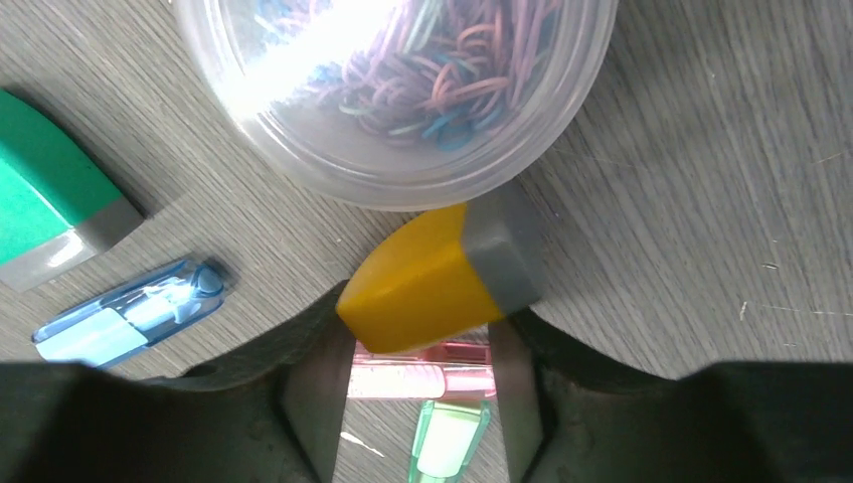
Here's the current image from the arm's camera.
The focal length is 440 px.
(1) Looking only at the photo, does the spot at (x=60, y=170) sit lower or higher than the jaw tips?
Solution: higher
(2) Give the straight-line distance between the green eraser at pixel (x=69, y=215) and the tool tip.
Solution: around 10.5 centimeters
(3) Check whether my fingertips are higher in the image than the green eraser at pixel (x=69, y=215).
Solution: no
